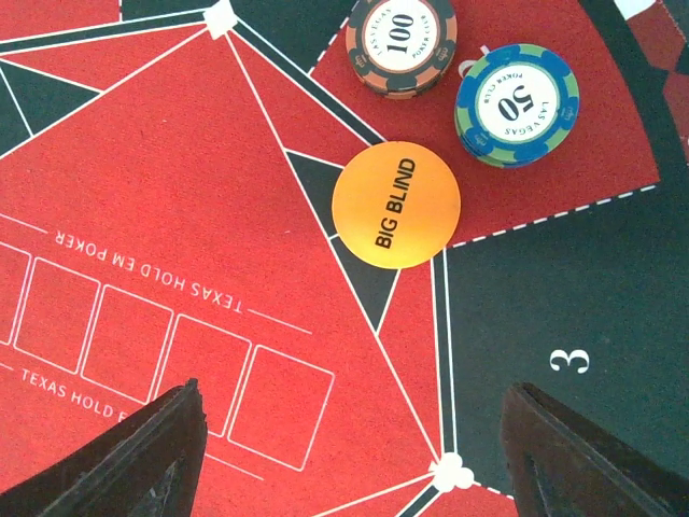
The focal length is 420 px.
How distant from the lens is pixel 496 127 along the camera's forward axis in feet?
0.470

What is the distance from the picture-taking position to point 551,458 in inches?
2.84

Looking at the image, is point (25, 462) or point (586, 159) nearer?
point (586, 159)

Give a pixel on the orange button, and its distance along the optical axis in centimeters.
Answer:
[395, 205], 15.9 centimeters

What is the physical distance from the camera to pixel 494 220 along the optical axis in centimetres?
15.8

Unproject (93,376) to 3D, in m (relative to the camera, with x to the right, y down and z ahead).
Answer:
(-0.112, 0.053, 0.189)

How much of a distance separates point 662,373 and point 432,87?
5.29 inches

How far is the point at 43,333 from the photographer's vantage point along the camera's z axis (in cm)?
19.2

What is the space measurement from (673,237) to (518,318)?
61 mm

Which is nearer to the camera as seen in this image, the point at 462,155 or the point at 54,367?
the point at 462,155

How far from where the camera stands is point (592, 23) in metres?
0.149

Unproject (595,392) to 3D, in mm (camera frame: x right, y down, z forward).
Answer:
(95, 50, 156)

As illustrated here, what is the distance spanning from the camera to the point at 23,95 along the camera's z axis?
18.7cm

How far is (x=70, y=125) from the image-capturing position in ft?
0.603

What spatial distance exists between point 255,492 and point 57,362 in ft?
0.354

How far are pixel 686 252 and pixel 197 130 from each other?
0.191 m

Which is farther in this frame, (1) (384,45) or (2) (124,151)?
(2) (124,151)

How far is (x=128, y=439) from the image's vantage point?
0.067 meters
